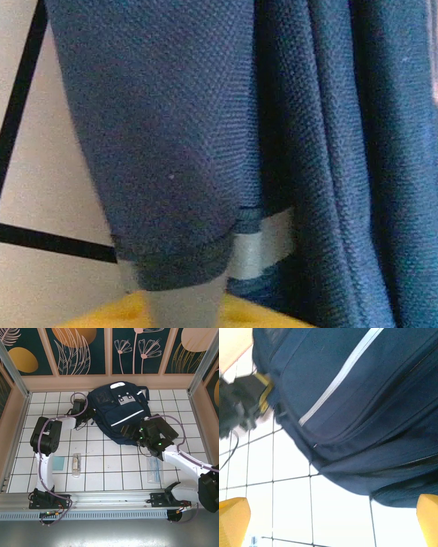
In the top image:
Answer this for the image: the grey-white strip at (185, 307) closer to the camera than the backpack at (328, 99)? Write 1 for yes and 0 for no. 1
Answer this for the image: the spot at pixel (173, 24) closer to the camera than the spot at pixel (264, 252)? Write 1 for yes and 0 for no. 1
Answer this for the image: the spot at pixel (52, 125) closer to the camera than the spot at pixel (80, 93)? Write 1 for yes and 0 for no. 0
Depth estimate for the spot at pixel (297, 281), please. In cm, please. 11.0cm
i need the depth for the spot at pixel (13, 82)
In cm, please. 9.9cm
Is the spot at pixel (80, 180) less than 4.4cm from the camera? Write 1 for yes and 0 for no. 0
